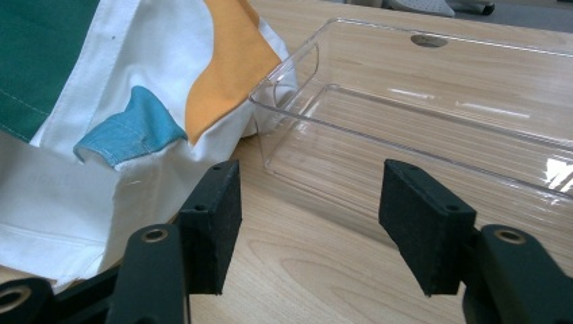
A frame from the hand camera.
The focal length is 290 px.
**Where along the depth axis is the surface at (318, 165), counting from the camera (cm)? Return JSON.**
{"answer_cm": 26.6}

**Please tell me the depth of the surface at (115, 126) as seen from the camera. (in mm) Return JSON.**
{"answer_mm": 167}

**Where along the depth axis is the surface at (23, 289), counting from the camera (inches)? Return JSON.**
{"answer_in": 2.2}

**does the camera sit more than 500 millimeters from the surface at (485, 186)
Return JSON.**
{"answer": false}

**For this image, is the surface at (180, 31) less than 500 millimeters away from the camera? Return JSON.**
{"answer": true}

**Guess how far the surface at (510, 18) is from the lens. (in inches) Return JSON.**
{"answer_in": 67.6}

